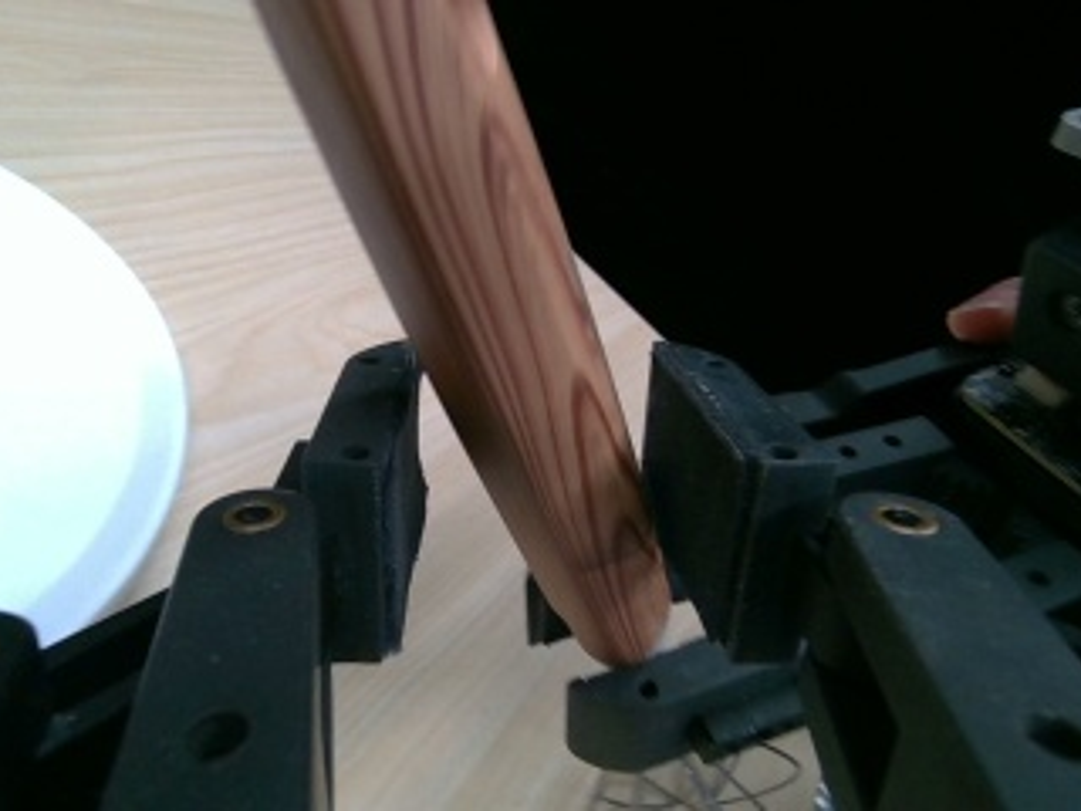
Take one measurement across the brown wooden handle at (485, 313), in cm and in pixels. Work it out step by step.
Physical span ≈ 1.9 cm
Edges: (415, 346), (575, 273)
Span in pixels = √((575 - 415)² + (346 - 273)²) = 176 px
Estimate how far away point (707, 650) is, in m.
0.118
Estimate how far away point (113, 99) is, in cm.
31.6
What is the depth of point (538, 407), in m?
0.081
